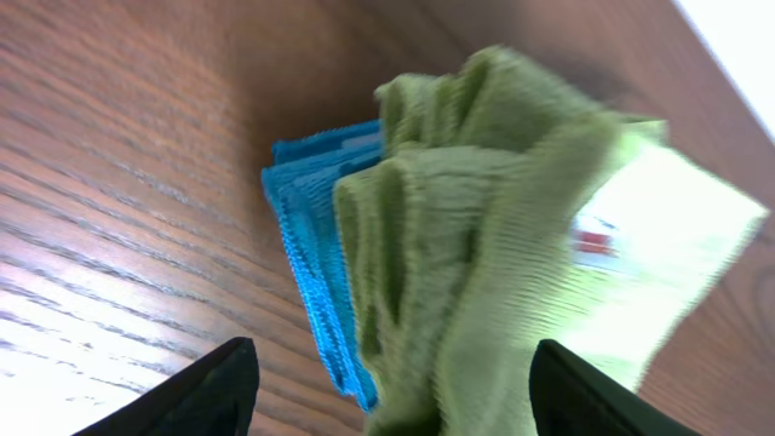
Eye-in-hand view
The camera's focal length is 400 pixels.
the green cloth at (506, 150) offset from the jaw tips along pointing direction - 1.8 in
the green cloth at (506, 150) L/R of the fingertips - Right
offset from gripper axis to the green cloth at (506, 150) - Right by 1.4 in and up by 1.5 in
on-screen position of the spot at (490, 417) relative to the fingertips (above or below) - Below
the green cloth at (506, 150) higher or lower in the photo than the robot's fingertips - Higher
